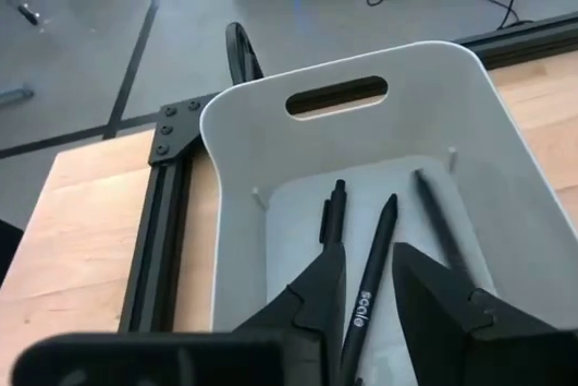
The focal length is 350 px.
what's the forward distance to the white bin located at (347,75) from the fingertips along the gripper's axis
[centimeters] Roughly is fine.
The forward offset of the white bin located at (347,75) from the gripper's fingertips along the gripper's axis is 10cm.
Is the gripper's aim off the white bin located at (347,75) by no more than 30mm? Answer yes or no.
no
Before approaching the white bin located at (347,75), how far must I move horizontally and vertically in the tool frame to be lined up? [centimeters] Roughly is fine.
The in-plane displacement from the gripper axis to the white bin located at (347,75) amounts to 1cm left and 5cm up.
